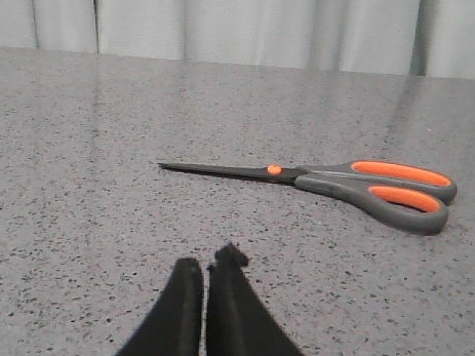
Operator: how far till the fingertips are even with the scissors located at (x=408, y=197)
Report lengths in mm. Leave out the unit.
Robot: 198
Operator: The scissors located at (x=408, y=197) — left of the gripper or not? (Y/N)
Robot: N
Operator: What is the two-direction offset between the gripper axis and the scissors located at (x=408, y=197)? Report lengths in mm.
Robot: right: 133; down: 72
